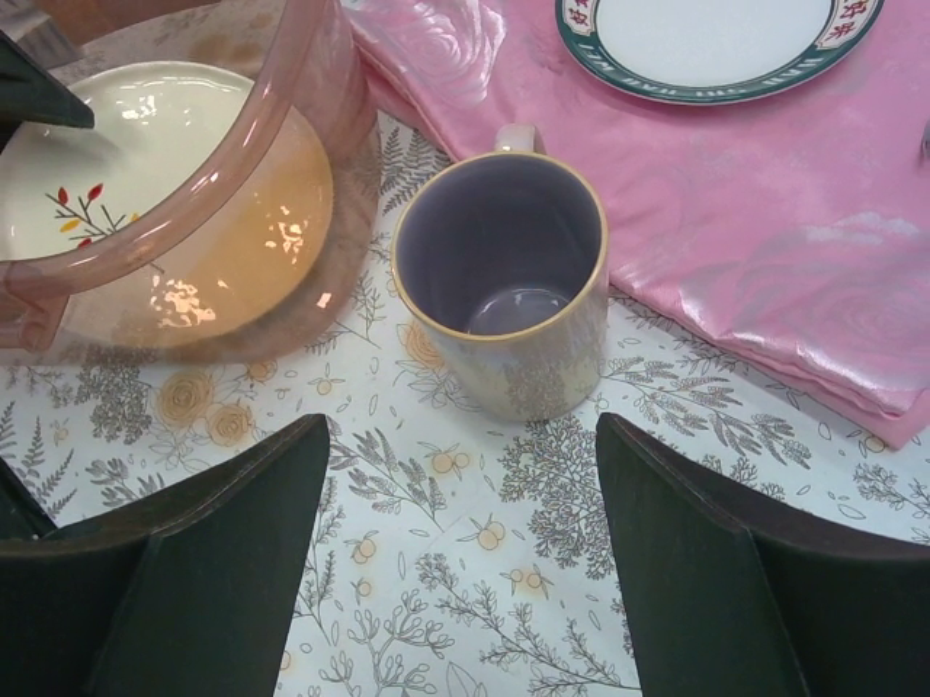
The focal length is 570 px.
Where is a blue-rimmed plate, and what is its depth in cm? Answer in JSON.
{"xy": [683, 51], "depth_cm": 37.0}
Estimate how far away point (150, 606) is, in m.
0.067
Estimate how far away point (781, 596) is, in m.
0.062
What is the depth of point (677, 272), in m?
0.307
